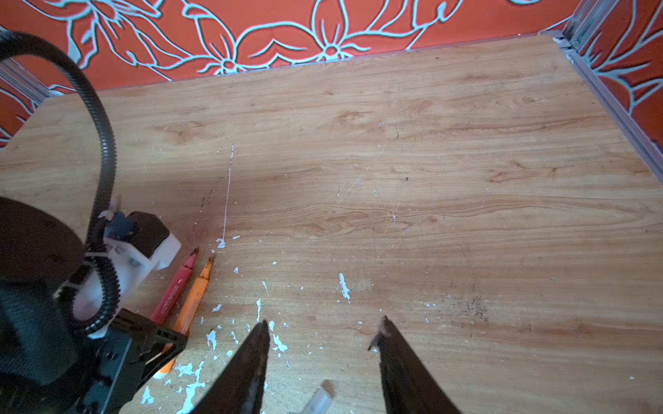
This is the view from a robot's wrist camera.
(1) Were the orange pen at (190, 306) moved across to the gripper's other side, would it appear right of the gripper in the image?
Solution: Yes.
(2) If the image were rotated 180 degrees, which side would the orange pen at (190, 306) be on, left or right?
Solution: Right.
